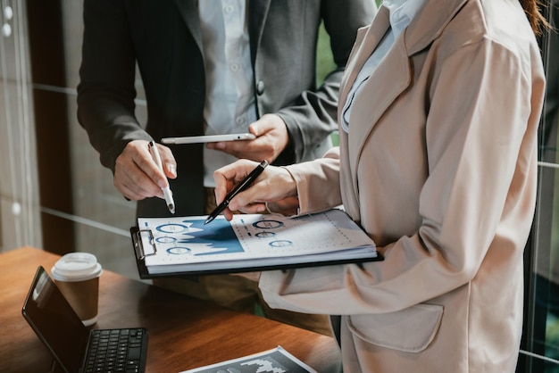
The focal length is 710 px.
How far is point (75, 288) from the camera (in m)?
1.44
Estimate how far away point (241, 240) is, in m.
1.09
